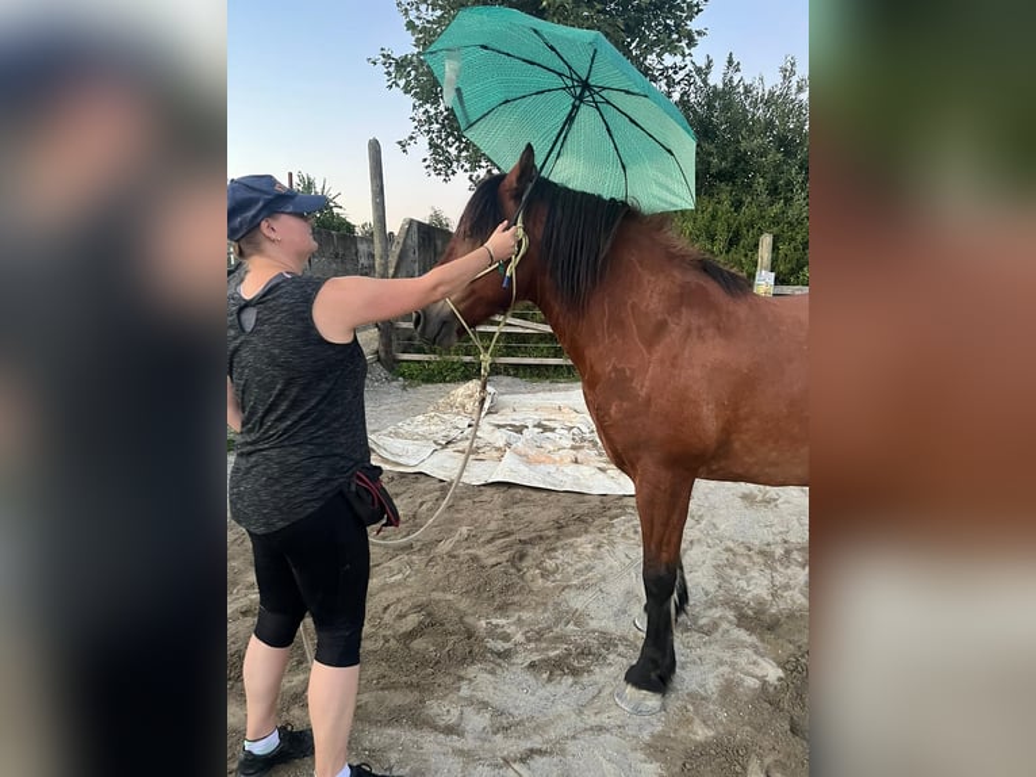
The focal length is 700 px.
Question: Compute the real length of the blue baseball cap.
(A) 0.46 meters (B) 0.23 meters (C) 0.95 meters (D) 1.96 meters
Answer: B

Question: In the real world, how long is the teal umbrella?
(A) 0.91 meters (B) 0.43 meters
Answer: A

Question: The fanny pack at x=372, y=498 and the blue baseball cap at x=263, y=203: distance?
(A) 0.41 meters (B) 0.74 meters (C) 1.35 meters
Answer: B

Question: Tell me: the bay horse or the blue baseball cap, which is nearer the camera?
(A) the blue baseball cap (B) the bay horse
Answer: A

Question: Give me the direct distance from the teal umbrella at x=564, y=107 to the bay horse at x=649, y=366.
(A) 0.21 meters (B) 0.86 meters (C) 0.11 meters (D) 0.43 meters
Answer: B

